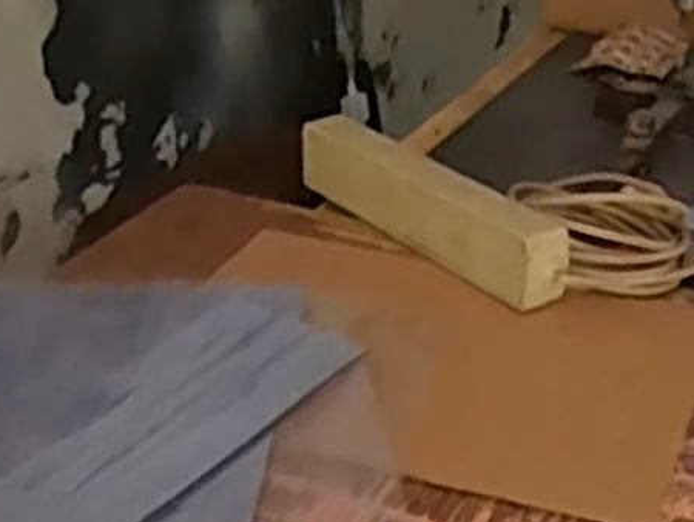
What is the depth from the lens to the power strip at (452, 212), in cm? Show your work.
Edge pixels: (303, 150), (563, 277)
Real size across the view ≈ 21.0 cm
Apparent size = √((563 - 303)² + (277 - 150)²) = 289 px
Focal length ≈ 1220 px
Distance = focal length × real size / apparent size = 1220 × 21.0 / 289 = 88.7 cm
